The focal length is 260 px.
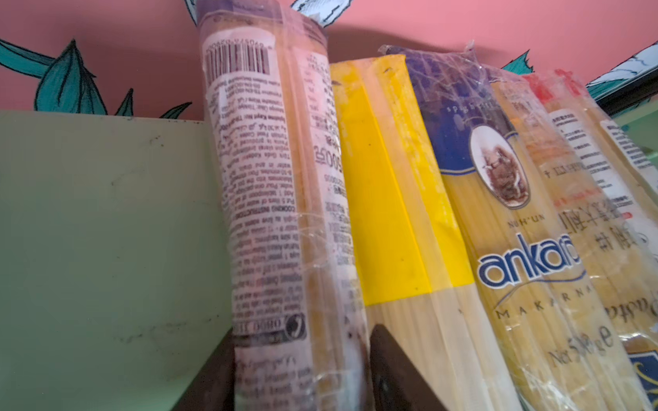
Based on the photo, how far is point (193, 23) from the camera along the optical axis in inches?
8.84

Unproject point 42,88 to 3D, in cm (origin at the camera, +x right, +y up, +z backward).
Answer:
(-29.2, 11.2, -23.6)

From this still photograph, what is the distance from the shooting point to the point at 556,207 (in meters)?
0.200

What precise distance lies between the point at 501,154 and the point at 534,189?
3.0 cm

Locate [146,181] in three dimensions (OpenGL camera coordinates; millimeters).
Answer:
(-87, 11, -118)

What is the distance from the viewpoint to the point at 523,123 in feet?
0.714

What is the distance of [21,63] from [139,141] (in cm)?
22.7

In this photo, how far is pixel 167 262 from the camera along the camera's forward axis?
11.3 centimetres

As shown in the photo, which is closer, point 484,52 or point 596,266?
point 596,266

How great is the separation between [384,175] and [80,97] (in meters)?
0.336

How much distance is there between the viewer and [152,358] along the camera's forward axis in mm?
102

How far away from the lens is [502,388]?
125 mm

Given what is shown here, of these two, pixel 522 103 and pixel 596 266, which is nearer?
pixel 596 266

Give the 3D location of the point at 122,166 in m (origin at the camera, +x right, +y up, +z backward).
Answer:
(-0.098, 0.017, -0.116)

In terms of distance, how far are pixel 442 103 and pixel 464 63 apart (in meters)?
0.051

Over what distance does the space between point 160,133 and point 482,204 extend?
0.616 feet

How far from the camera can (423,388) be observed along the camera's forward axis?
2.79 inches

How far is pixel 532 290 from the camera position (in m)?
0.162

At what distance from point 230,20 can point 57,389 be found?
0.449 ft

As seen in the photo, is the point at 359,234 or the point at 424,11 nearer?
the point at 359,234

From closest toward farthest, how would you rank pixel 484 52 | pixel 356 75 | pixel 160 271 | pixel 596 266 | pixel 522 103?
pixel 160 271 → pixel 356 75 → pixel 596 266 → pixel 522 103 → pixel 484 52

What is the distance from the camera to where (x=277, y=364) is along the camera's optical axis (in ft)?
0.232

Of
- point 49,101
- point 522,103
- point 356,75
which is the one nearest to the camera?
point 356,75
